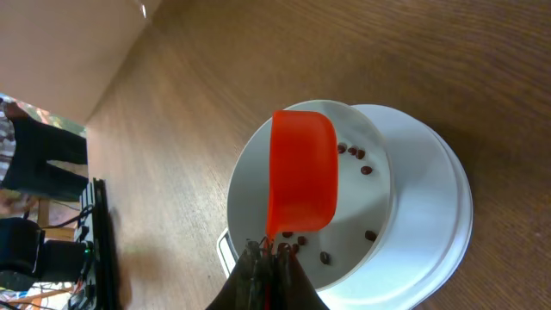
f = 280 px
Depth ordering question: the spot at pixel (104, 189) in front of the spot at pixel (106, 288) relative to the camera?
Answer:
no
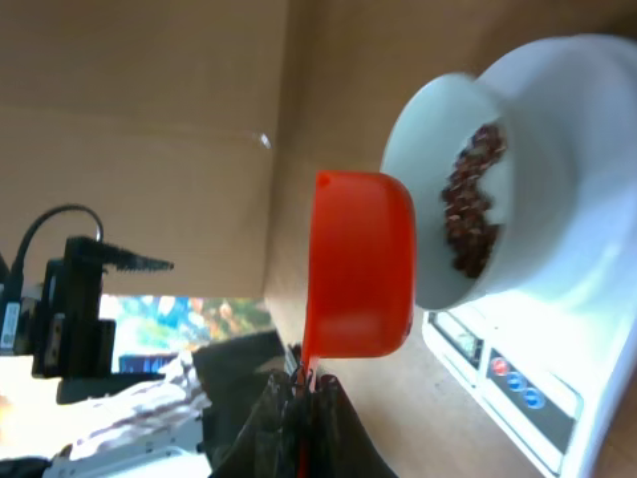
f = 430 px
Depth ordering question: the spot at pixel (613, 331) in front of the spot at pixel (301, 229) relative to the camera?
Answer:
yes
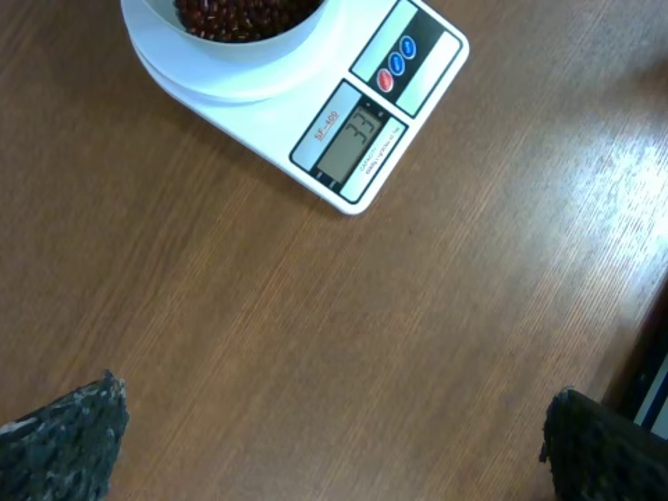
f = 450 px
Depth ordering question: the spot at pixel (483, 219) in front of the spot at pixel (34, 476) relative to the camera?
Answer:
no
